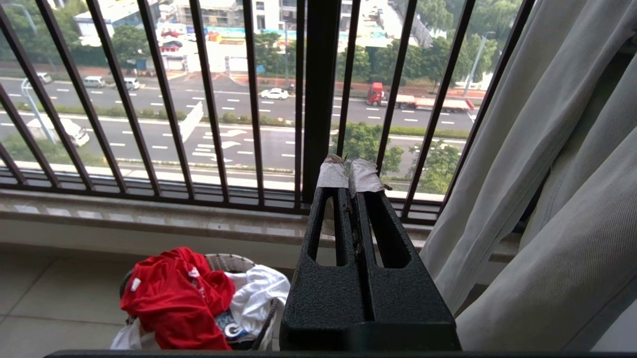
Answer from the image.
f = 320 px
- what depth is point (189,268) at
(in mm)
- 882 mm
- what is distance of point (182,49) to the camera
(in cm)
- 84.4 cm
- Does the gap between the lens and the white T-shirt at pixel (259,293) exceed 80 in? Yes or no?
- No
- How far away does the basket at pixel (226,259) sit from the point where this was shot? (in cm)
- 96.6 cm
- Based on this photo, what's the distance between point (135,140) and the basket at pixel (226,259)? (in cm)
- 47.3 cm
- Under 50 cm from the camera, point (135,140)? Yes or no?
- No
